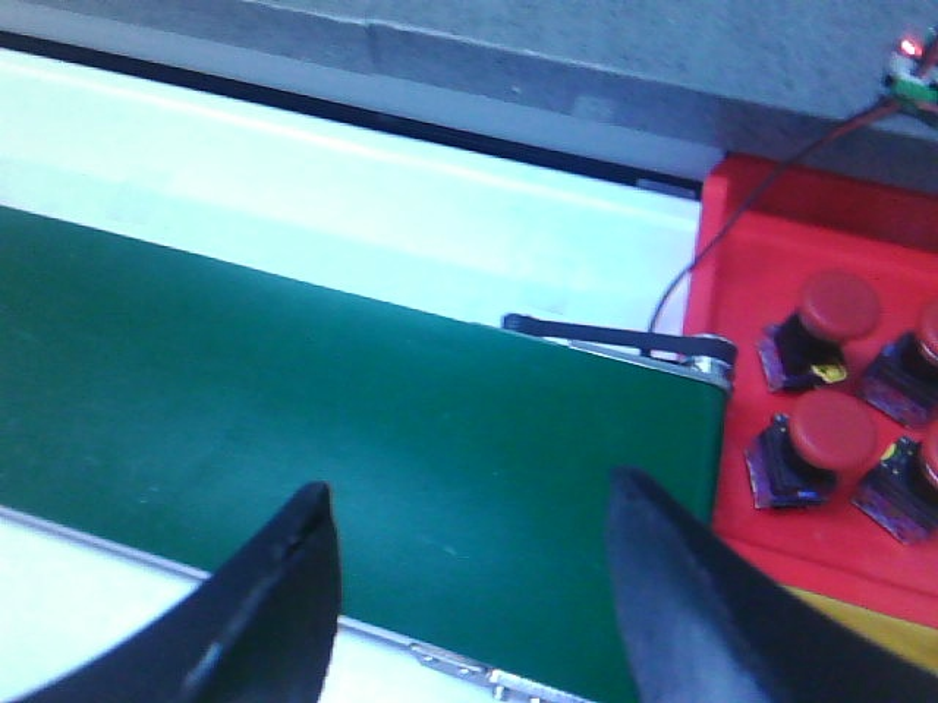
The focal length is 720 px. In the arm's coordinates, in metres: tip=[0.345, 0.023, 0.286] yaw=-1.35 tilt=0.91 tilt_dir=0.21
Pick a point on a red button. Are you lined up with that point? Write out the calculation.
Red button: pixel (839, 311)
Spot straight below the gripper: (478, 680)
Gap right in the image ≈ 0.177 m
Gap up in the image ≈ 0.157 m
Image right, in the arm's axes = (cos(yaw), sin(yaw)) = (cos(-1.35), sin(-1.35)) = (0.219, -0.976)
Image up, in the arm's axes = (-sin(yaw), cos(yaw)) = (0.976, 0.219)
Move = gap right × image right + gap up × image up = 0.177 × (0.219, -0.976) + 0.157 × (0.976, 0.219) = (0.192, -0.138) m
New position = tip + move = (0.345, 0.023) + (0.192, -0.138) = (0.537, -0.115) m
Distance to move = √(0.192² + (-0.138)²) = 0.236 m
Lined up (within 0.02 m)? 0.236 ≥ 0.02, so no
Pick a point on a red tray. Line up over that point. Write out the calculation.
Red tray: pixel (818, 220)
Spot straight below the gripper: (478, 680)
Gap right in the image ≈ 0.221 m
Gap up in the image ≈ 0.267 m
Image right, in the arm's axes = (cos(yaw), sin(yaw)) = (cos(-1.35), sin(-1.35)) = (0.219, -0.976)
Image up, in the arm's axes = (-sin(yaw), cos(yaw)) = (0.976, 0.219)
Move = gap right × image right + gap up × image up = 0.221 × (0.219, -0.976) + 0.267 × (0.976, 0.219) = (0.309, -0.157) m
New position = tip + move = (0.345, 0.023) + (0.309, -0.157) = (0.654, -0.134) m
Distance to move = √(0.309² + (-0.157)²) = 0.347 m
Lined up to begin with (within 0.02 m)? 0.347 ≥ 0.02, so no
